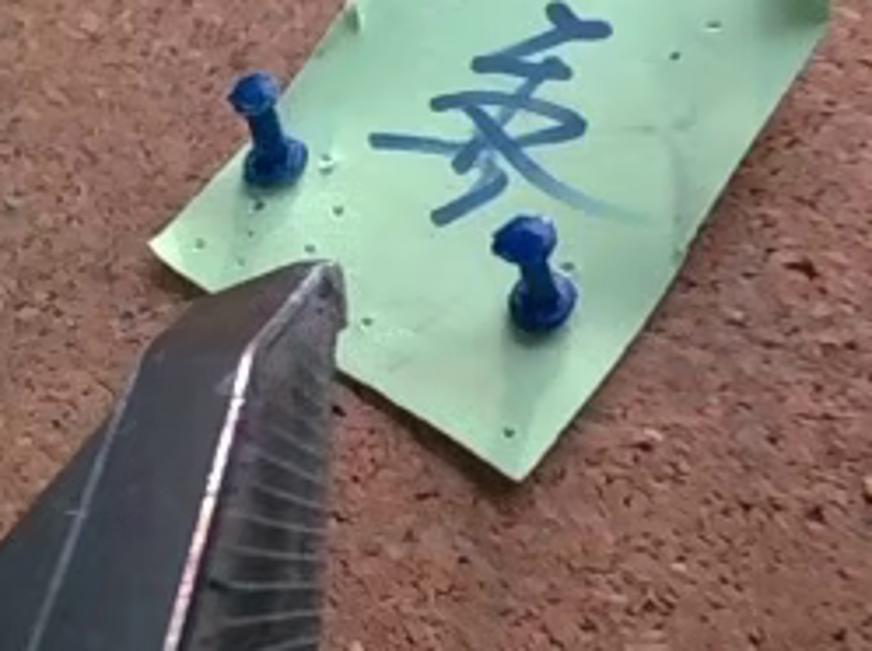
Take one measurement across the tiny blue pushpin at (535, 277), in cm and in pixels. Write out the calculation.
Actual size ≈ 1.2 cm
Opposite edges: (515, 217), (553, 330)
Size in pixels = √((553 − 515)² + (330 − 217)²) = 119 px
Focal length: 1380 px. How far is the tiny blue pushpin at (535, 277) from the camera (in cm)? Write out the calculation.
Distance from the camera = focal length × actual size ÷ size in pixels = 1380 × 1.2 ÷ 119 = 13.9 cm
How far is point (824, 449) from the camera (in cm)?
13.3
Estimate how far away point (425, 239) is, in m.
0.152
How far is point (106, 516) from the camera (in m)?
0.069
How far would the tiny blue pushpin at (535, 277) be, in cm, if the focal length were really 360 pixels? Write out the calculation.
Distance from the camera = focal length × actual size ÷ size in pixels = 360 × 1.2 ÷ 119 = 3.6 cm
